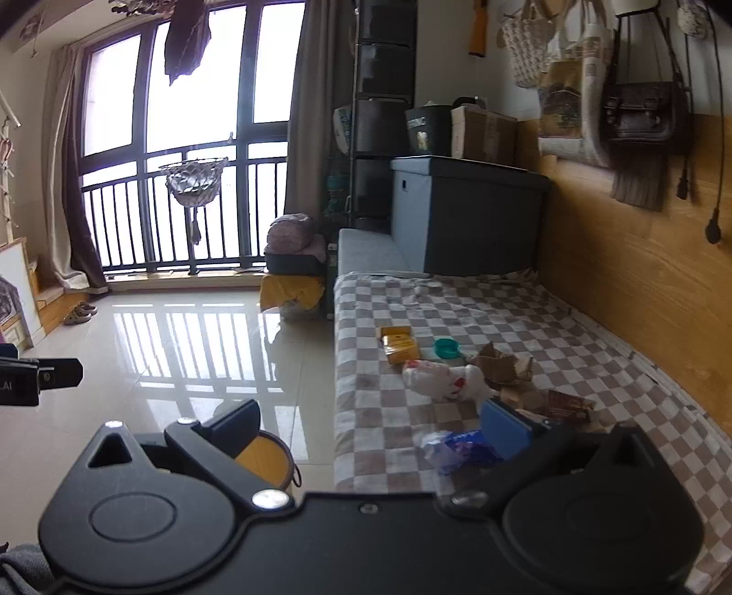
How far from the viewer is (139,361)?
1.46 meters

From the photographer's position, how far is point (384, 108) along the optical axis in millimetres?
1406

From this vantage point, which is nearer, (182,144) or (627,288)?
(627,288)

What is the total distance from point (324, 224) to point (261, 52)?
1.39 meters

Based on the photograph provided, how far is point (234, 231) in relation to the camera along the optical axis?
91.06 inches

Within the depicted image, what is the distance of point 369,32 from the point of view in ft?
4.00

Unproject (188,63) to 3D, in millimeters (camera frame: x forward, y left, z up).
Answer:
(1319, 1066, 1457)

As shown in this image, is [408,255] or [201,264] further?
[201,264]

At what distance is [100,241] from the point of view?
7.003 ft

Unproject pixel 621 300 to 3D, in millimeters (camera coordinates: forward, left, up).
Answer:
(622, -556, 38)

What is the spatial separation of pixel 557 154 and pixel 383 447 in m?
0.81

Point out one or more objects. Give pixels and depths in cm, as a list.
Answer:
- grey storage box (467, 215): 90.0 cm
- teal cap (446, 348): 64.4 cm
- yellow packet (399, 346): 58.6 cm
- checkered cloth (412, 311): 79.0 cm
- wooden wall (641, 275): 55.7 cm
- blue wrapper (458, 446): 35.1 cm

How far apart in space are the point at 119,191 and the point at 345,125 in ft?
6.13

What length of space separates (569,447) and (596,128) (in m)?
0.74

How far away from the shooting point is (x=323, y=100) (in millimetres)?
1796

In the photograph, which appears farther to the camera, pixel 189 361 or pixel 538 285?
pixel 189 361

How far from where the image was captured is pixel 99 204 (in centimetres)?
200.2

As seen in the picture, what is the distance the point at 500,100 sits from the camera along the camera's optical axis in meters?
1.12
